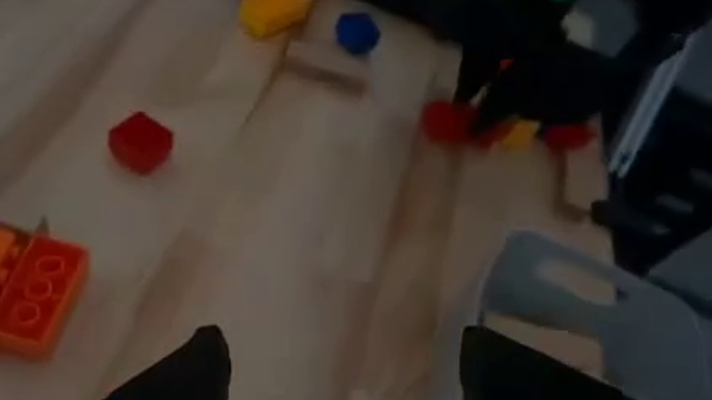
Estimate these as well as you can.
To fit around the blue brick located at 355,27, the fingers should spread 4.0 cm.
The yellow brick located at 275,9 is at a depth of 50.5 cm.
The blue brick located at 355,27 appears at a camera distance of 51.9 cm.
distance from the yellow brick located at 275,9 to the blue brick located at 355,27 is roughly 7.7 cm
